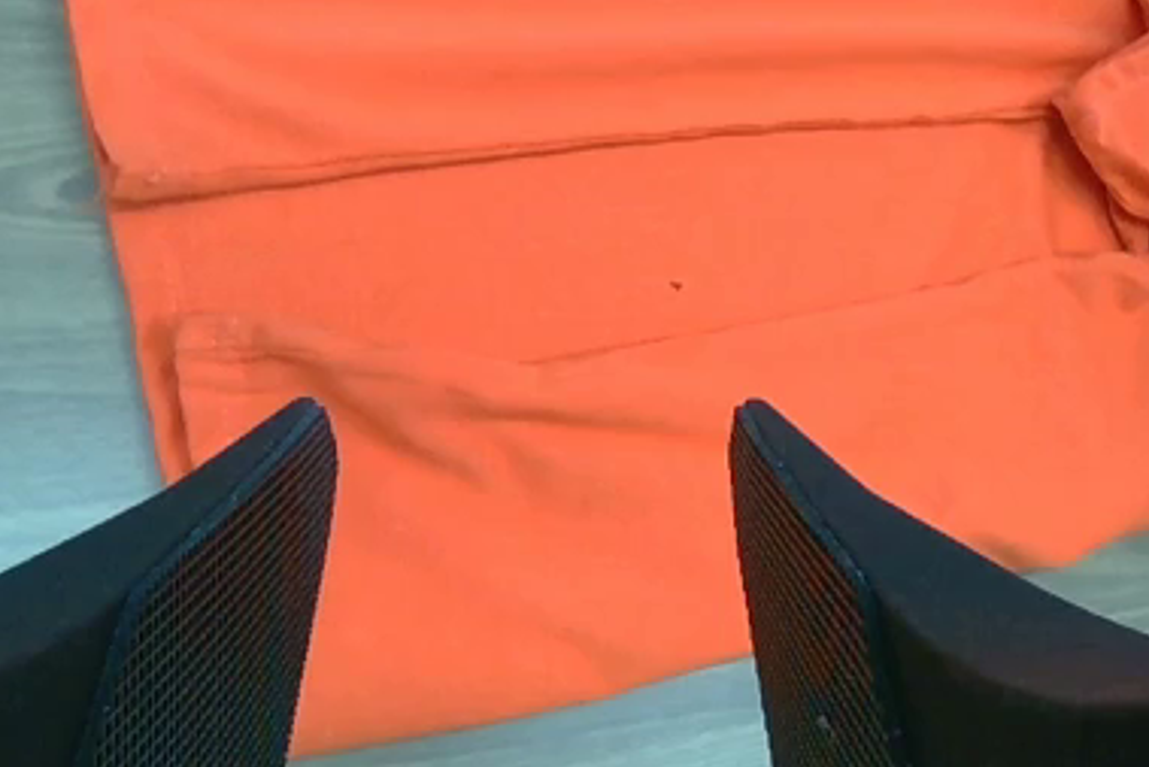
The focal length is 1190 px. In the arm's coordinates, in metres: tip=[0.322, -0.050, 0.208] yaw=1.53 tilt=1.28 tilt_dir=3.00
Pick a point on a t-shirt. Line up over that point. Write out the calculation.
T-shirt: at (1083, 241)
Where the gripper would land: (314, 589)
Offset right in the image ≈ 0.285 m
Offset up in the image ≈ 0.143 m
Image right, in the arm's axes = (cos(yaw), sin(yaw)) = (cos(1.53), sin(1.53)) = (0.041, 0.999)
Image up, in the arm's axes = (-sin(yaw), cos(yaw)) = (-0.999, 0.041)
Move = offset right * image right + offset up * image up = 0.285 * (0.041, 0.999) + 0.143 * (-0.999, 0.041) = (-0.131, 0.291) m
Target = tip + move = (0.322, -0.050) + (-0.131, 0.291) = (0.191, 0.241) m
Distance to move = sqrt((-0.131)^2 + 0.291^2) = 0.319 m
Lined up before moving (within 0.02 m)? 0.319 >= 0.02, so no
